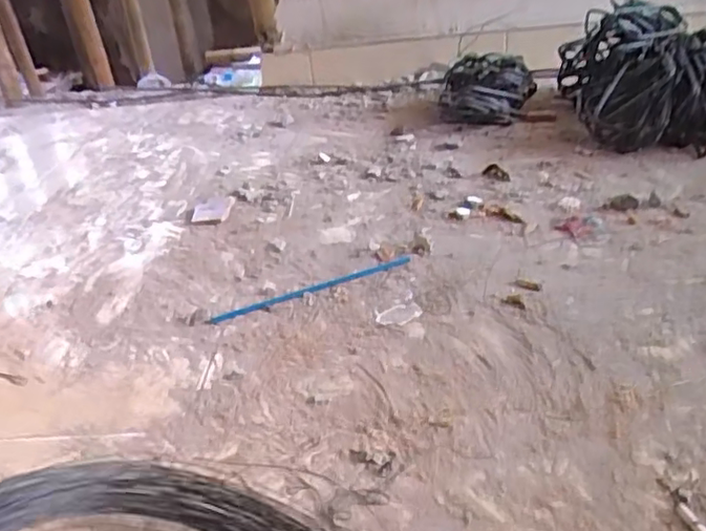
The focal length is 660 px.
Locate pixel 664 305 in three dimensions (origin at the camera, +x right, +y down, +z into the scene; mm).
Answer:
(333, 43, 704)

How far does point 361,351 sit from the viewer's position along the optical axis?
71.4 cm

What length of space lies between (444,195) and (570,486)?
22.75 inches

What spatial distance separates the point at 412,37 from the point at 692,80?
0.755 m

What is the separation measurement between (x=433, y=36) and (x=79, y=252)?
0.973m

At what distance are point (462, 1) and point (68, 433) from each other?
1.282 metres

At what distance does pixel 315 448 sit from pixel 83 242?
633mm

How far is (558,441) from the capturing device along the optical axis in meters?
0.563

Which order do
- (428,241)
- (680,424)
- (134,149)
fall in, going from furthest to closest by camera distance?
(134,149), (428,241), (680,424)

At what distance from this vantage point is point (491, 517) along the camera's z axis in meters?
0.503

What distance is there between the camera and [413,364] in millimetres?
680

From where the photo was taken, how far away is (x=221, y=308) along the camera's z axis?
831 millimetres

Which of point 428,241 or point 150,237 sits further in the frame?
point 150,237

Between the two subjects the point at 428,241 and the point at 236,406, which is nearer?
the point at 236,406

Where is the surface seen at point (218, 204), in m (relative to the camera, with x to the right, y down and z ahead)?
(-0.222, -0.101, 1.103)

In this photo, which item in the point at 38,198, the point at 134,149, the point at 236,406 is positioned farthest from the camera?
the point at 134,149

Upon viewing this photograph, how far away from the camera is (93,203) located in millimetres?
1200

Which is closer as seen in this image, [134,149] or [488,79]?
[488,79]

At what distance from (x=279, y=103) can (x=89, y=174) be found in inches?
20.64

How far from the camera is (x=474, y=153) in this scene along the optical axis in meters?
1.161

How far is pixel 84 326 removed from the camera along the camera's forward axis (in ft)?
2.708

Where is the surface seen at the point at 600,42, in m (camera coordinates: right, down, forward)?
(0.475, -0.428, 1.273)

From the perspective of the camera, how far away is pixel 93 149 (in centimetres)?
147.6
